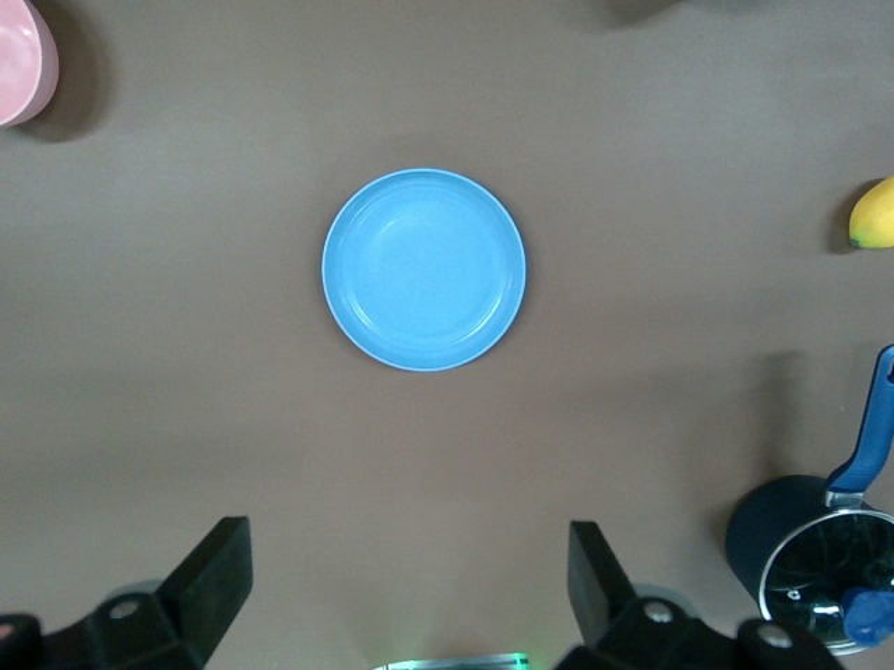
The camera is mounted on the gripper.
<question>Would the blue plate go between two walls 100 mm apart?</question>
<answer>no</answer>
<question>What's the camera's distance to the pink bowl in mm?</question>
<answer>497</answer>
